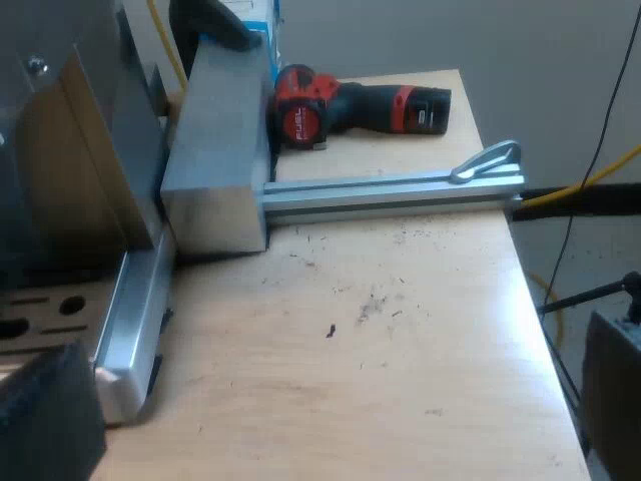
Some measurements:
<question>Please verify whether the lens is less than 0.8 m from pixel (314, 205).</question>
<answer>Yes.</answer>
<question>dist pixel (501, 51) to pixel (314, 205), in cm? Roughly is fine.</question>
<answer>91</answer>
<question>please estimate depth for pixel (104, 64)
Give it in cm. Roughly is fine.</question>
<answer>44</answer>
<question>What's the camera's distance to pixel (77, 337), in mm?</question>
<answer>435</answer>
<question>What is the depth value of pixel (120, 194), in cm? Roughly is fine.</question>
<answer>46</answer>
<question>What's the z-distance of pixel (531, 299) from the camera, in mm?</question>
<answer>498</answer>
